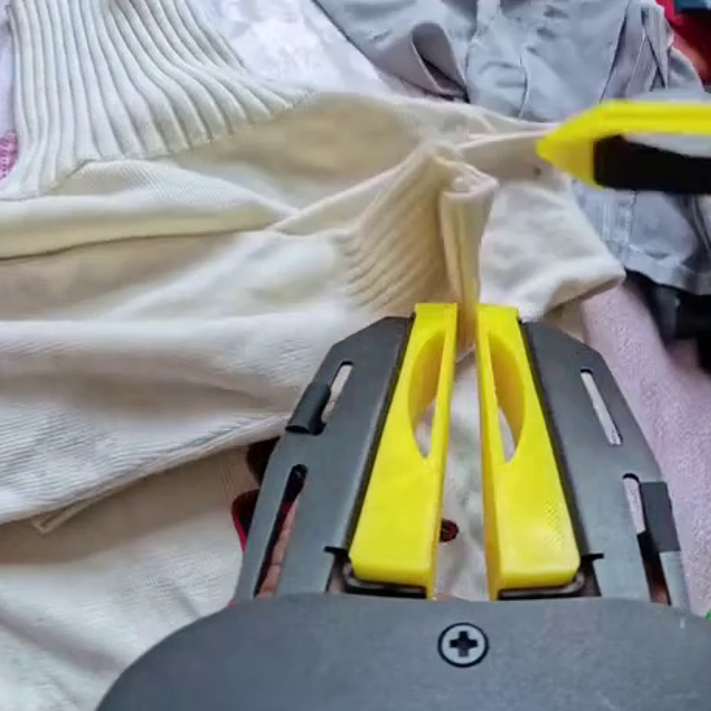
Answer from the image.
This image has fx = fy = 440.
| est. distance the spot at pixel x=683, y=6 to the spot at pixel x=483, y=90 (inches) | 12.5 |
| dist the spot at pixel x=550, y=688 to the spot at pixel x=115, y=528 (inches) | 8.0 |
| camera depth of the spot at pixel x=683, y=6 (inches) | 12.2 |
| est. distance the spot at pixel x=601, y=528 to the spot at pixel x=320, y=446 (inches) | 2.1 |
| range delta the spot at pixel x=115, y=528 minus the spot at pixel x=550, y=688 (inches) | 5.7 |
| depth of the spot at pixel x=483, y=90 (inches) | 13.5 |
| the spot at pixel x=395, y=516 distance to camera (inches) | 2.8 |
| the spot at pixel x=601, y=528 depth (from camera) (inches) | 2.4 |
